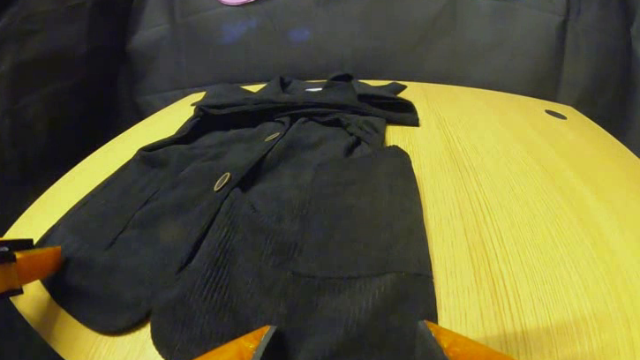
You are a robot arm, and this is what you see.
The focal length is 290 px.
Distance, the spot at <420, 44> to the spot at <111, 134>?
Options: 0.639 metres | 1.154 metres
1.154 metres
I want the depth gap: how far behind the spot at <520, 233> is the spot at <111, 134>?
Options: 0.763 metres | 3.674 metres | 1.674 metres | 8.061 metres
0.763 metres
The spot at <552, 192> vs the spot at <443, 60>, which is nearer the lens?
Options: the spot at <443, 60> | the spot at <552, 192>
the spot at <552, 192>
Give me the range from the camera to the spot at <289, 269>.
Options: 0.087 metres | 0.400 metres | 0.187 metres
0.187 metres
